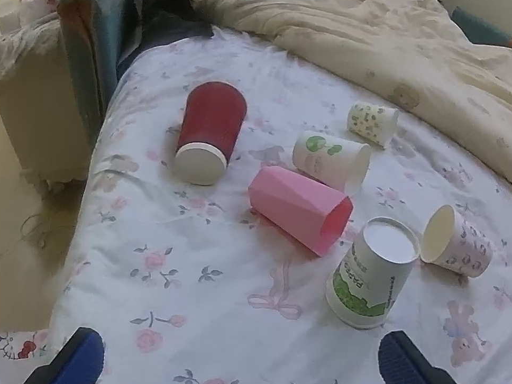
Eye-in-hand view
width of the red cup at (209, 132)? Report lengths in cm. Round it. Format: JSON
=> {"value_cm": 7}
Identify the one closer to the camera: the flowered bed sheet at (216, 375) or the pink cup at (299, 209). Format: JSON
=> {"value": "flowered bed sheet"}
Okay, the small patterned cup at (372, 125) versus the red cup at (209, 132): which one's closer to the camera? Format: JSON
=> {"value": "red cup"}
